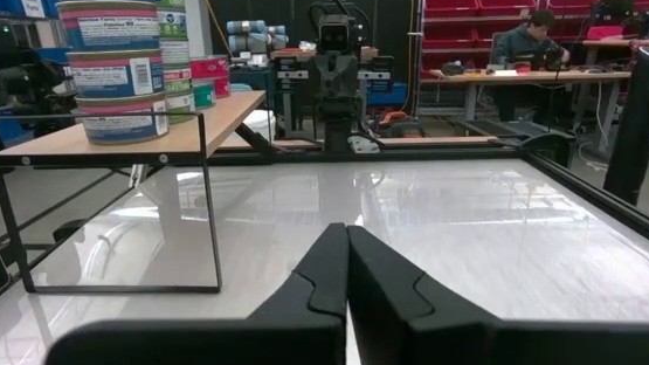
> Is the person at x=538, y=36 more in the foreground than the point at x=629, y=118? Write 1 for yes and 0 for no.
0
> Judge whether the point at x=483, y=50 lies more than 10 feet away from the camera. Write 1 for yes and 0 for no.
1
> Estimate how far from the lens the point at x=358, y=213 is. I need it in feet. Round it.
2 feet
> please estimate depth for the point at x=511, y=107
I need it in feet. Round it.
11 feet
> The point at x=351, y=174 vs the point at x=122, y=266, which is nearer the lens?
The point at x=122, y=266
